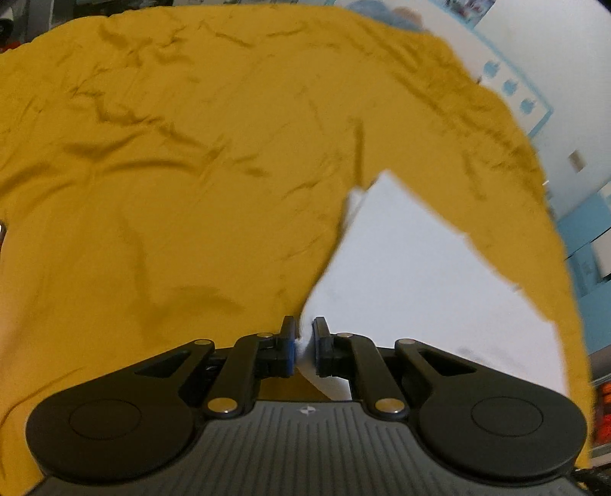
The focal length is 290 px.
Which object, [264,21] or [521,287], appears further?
[264,21]

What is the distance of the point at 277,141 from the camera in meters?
0.310

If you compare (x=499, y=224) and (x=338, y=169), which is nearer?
(x=338, y=169)

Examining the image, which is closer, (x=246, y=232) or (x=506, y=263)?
(x=246, y=232)

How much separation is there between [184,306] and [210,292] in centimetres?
2.1

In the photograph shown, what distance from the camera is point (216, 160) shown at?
255 mm

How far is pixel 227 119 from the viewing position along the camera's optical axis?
0.953 ft

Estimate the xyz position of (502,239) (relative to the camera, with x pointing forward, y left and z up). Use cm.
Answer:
(48.2, -40.3, 3.1)

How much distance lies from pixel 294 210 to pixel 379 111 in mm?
376

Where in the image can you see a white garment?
(412, 275)

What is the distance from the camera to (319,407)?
6.0 centimetres

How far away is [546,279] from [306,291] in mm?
666

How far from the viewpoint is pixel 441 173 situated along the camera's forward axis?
49.2 centimetres

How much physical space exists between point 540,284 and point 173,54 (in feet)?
2.730

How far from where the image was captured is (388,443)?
0.048 meters

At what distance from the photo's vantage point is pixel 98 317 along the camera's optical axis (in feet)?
0.462

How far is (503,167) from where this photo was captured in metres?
0.818

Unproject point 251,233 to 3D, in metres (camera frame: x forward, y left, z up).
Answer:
(0.226, 0.044, 0.017)
